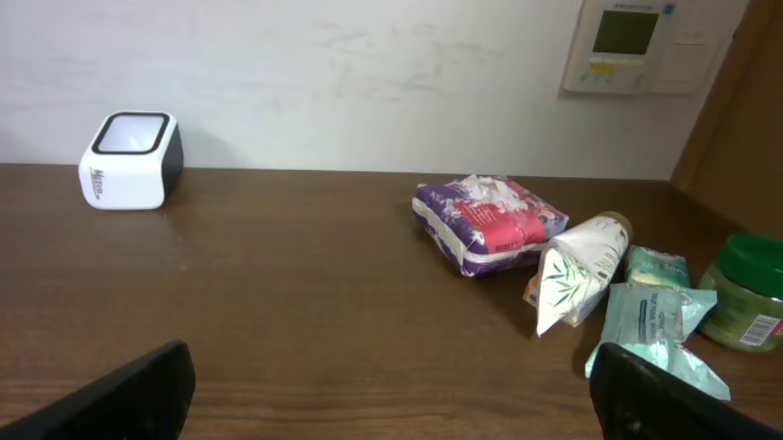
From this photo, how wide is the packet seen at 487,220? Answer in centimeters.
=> 13.6 cm
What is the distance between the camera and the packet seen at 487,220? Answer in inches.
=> 15.3 in
